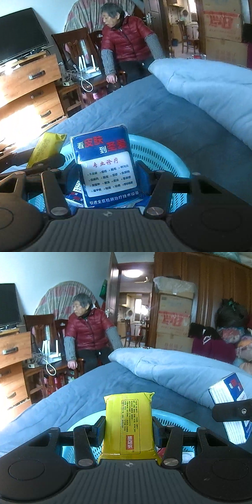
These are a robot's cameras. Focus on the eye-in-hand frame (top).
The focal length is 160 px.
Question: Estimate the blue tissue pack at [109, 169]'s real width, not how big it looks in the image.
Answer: about 4.4 centimetres

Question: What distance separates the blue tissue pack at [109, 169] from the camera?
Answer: about 12.8 centimetres

